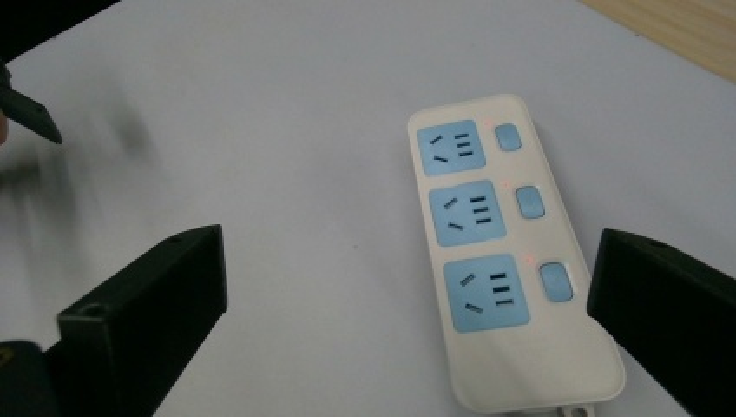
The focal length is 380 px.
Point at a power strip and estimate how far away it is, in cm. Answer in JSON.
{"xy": [532, 353], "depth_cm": 16.1}
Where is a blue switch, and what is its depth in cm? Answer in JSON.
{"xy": [556, 280], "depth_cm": 17.2}
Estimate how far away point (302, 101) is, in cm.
29.4
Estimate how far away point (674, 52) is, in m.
0.247
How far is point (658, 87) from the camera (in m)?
0.238
